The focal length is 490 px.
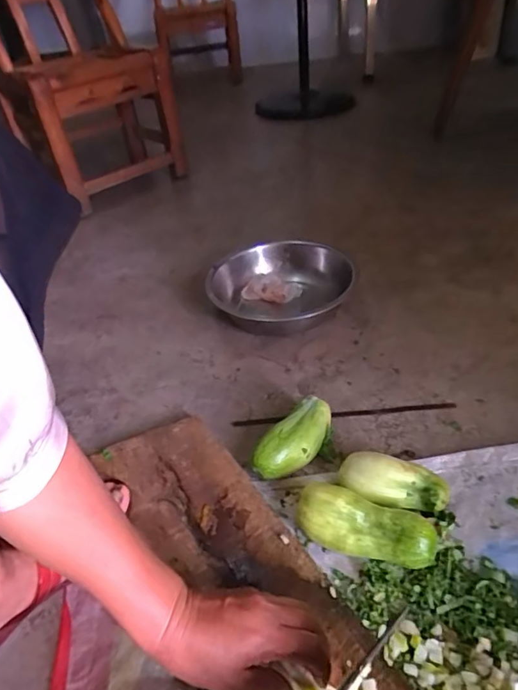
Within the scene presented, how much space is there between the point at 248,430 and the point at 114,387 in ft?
0.75

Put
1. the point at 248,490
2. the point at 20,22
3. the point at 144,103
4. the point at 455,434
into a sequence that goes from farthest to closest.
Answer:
the point at 144,103 > the point at 20,22 > the point at 455,434 > the point at 248,490

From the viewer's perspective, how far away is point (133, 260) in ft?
3.49

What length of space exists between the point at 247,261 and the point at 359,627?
2.048 ft

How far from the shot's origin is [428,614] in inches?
18.24

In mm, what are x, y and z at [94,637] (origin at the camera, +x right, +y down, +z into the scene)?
(-158, 283, 483)

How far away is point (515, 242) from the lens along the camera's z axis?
1.03m

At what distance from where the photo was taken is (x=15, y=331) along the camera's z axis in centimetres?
30.0

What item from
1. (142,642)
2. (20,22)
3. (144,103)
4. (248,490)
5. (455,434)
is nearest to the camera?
(142,642)

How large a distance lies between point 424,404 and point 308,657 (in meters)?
0.39

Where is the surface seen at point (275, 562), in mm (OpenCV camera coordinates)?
(17, 219, 502)

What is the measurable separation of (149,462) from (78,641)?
19.6 cm

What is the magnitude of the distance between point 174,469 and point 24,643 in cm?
21.9

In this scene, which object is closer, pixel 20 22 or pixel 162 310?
pixel 162 310

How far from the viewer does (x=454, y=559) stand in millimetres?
508

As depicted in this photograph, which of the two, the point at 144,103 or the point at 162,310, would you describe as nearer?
the point at 162,310

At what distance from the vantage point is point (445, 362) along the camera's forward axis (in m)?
0.73

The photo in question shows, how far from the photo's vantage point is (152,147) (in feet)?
4.85

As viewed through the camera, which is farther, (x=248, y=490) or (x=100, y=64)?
(x=100, y=64)

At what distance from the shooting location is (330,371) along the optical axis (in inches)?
29.16

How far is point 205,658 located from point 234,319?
554 millimetres

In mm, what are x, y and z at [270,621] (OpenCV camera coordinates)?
(8, 209, 378)

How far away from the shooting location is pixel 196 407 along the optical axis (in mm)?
713
